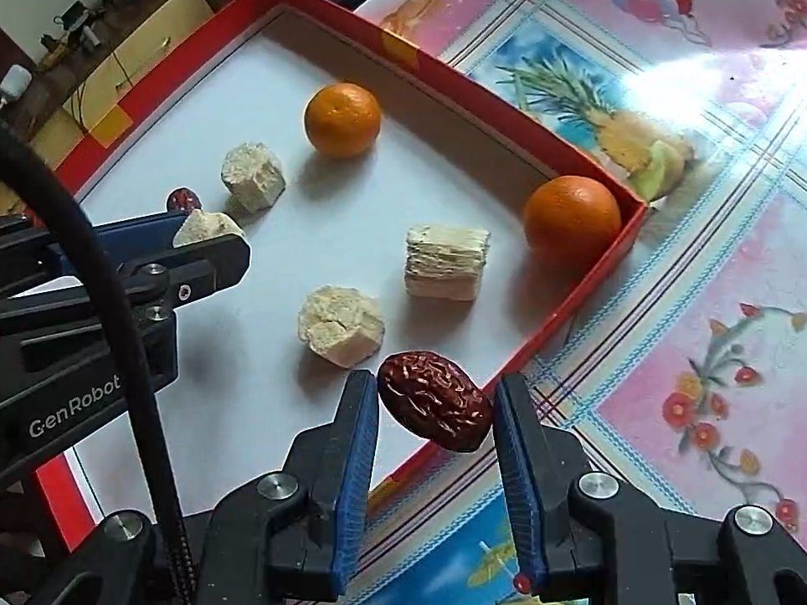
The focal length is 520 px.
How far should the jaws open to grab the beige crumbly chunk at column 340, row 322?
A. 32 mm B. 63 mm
A
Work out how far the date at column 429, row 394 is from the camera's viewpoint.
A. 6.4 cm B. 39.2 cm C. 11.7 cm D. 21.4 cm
C
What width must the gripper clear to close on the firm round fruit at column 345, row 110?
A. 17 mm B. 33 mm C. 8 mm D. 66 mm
B
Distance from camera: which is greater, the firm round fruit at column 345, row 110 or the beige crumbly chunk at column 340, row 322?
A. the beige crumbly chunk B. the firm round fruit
B
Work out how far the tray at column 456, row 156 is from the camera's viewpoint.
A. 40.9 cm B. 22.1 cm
B
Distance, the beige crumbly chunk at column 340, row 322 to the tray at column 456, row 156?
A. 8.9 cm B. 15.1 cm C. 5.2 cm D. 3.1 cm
A
